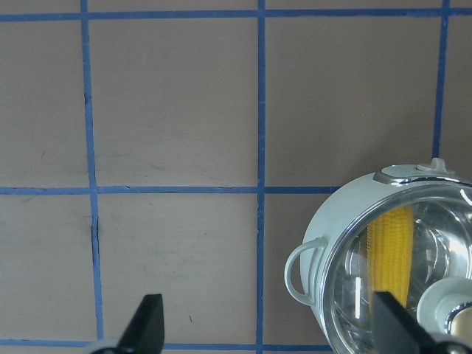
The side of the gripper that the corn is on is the right.
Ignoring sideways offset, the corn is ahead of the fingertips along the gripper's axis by 8.9 inches.
